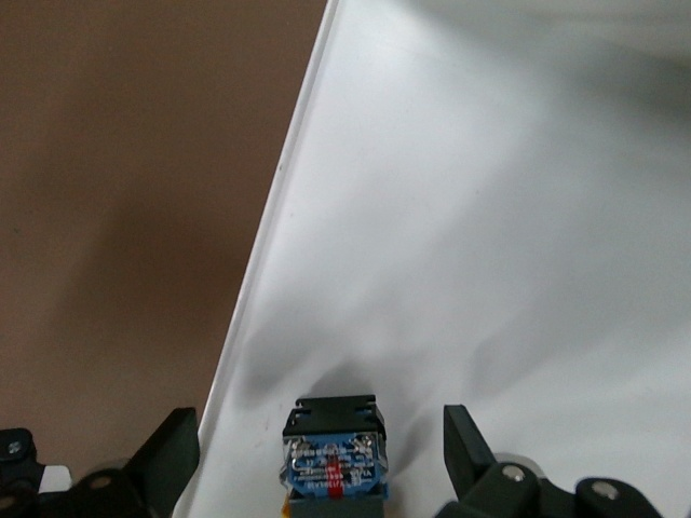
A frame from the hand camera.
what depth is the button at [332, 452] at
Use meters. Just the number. 0.208
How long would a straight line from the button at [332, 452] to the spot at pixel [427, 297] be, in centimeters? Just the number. 13.5
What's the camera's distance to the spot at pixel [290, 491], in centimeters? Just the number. 20.8
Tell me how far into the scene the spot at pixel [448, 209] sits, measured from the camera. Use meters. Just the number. 0.310
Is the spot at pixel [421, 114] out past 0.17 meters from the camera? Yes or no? Yes.
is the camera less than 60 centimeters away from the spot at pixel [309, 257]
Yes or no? Yes.
